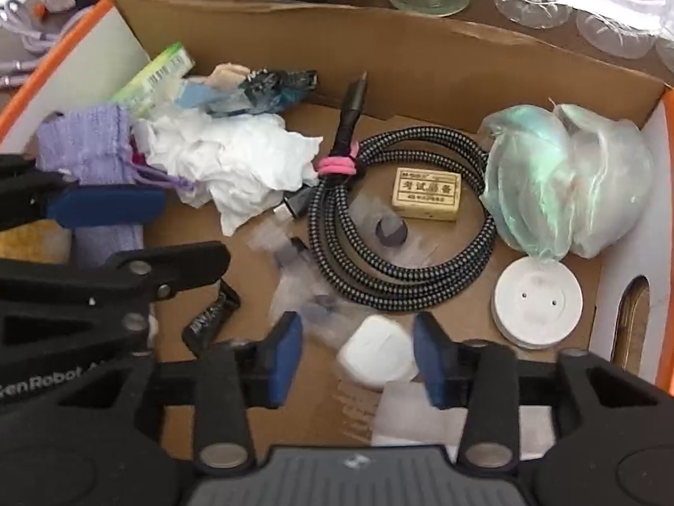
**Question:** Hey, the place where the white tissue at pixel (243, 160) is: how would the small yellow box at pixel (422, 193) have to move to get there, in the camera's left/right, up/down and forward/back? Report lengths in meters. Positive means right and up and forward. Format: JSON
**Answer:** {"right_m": -0.084, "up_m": 0.016, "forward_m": 0.005}

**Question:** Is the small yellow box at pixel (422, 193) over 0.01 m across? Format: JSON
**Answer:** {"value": true}

